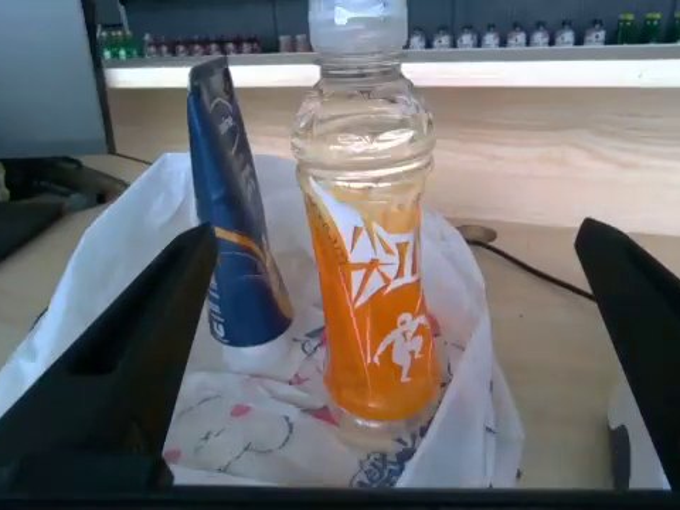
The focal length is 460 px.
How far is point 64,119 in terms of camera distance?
477mm

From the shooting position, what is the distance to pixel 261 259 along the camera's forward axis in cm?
26.4

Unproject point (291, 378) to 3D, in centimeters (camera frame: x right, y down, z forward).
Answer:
(-3.1, 8.0, 29.9)

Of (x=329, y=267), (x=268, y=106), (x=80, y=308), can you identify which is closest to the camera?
(x=329, y=267)

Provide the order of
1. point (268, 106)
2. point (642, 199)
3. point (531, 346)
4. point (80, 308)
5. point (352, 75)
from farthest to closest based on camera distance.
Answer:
point (268, 106)
point (642, 199)
point (531, 346)
point (80, 308)
point (352, 75)

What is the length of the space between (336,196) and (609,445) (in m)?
0.21

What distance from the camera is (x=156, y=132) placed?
1.874ft

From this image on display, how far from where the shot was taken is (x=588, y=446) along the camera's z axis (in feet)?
0.81

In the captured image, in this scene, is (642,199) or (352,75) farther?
(642,199)

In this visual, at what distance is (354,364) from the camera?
214 millimetres

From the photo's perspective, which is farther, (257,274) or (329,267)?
(257,274)

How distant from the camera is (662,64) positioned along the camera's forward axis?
295 mm

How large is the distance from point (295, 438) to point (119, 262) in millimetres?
144

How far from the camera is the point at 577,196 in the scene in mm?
454

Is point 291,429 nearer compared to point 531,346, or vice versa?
point 291,429

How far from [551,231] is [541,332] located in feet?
0.56

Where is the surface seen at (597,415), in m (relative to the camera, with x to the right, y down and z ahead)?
(0.154, 0.096, 0.267)

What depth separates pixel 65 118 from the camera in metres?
0.48

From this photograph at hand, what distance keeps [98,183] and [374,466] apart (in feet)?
1.88

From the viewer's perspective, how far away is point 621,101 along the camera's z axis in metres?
0.40

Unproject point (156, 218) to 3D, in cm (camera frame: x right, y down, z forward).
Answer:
(-11.8, -2.3, 30.3)

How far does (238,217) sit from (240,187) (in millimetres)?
16

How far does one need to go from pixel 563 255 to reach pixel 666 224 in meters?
0.11
